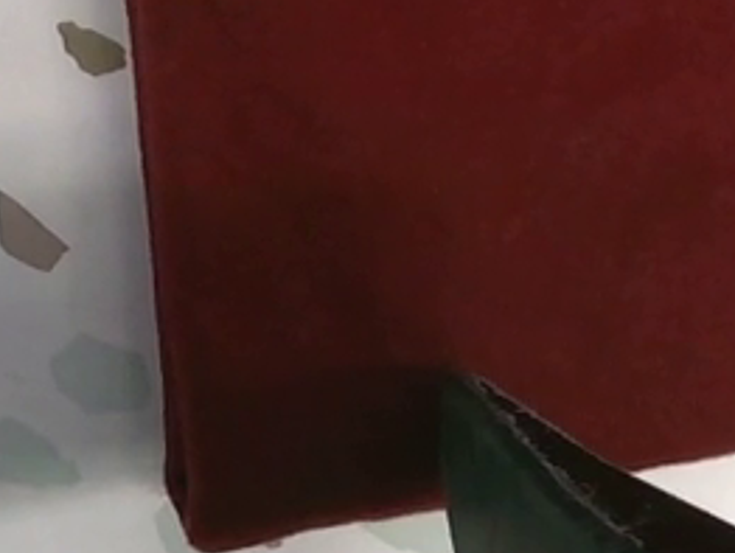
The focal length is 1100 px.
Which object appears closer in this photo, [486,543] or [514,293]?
[486,543]

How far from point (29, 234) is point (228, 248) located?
0.096 ft

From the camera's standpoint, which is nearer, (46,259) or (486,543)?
(486,543)

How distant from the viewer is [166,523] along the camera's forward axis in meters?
0.176

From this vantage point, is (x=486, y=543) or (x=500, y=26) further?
(x=500, y=26)

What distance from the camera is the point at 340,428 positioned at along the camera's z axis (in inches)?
6.55

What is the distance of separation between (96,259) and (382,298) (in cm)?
4.2

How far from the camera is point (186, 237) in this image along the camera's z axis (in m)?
0.149

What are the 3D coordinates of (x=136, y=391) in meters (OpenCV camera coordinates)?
(-0.036, 0.018, 0.167)

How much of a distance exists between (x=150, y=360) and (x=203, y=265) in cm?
2.3

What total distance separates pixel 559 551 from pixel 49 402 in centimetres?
9.0

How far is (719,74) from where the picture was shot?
169 millimetres

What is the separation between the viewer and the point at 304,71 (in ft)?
0.481

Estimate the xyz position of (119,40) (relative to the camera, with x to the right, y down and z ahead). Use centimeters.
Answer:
(-3.5, -3.3, 14.9)

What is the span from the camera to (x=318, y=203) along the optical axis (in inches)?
6.04

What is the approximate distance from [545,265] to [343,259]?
1.26 inches

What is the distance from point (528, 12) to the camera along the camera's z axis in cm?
15.5

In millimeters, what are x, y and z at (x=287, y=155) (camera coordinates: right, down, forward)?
(-11, -17, 150)

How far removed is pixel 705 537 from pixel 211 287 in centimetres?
7.9

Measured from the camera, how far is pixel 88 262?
157mm

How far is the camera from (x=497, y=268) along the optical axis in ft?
0.545
